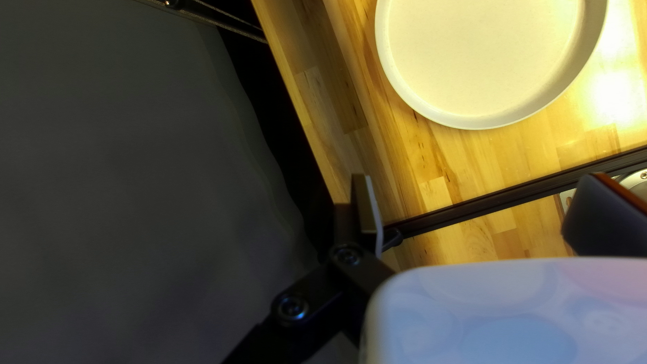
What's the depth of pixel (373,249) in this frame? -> 11.0 centimeters
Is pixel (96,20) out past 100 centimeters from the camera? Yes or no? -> no
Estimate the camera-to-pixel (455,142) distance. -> 46.8 centimeters
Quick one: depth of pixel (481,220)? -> 49.4 centimeters
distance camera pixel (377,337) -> 6.8 centimeters
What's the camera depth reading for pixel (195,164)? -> 47.3 centimeters
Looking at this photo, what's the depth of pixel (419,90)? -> 45.0 centimeters
